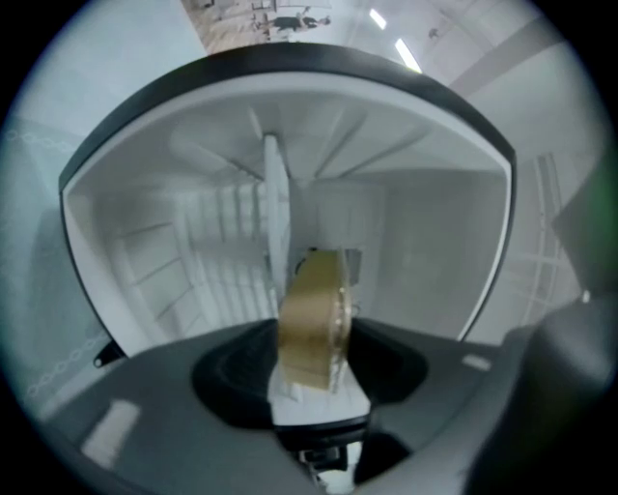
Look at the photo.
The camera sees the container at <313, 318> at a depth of 8.5 centimetres.
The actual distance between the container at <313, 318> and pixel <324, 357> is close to 2.7 centimetres.
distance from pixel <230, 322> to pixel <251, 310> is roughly 7.4 centimetres
